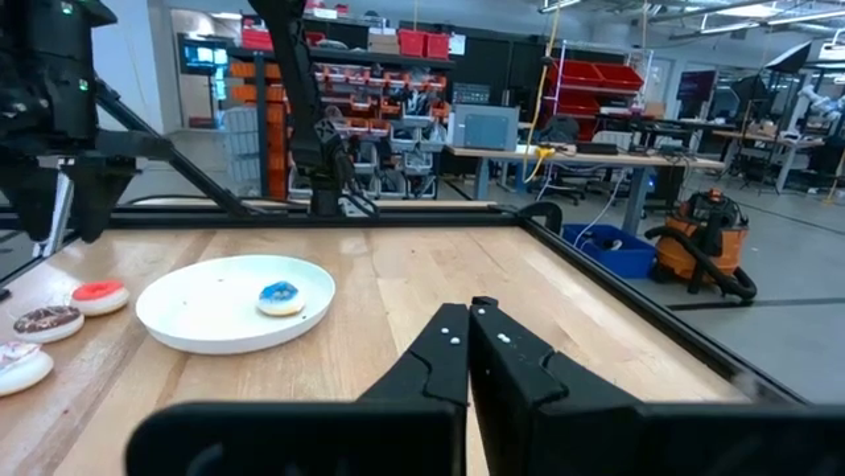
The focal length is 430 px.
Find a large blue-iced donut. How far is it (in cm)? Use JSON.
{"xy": [280, 298], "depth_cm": 44.3}
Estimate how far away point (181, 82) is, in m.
4.294
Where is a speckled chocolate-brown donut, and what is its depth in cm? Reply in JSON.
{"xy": [42, 319], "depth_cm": 38.7}
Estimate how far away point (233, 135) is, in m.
2.724
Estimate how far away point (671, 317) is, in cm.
47.0
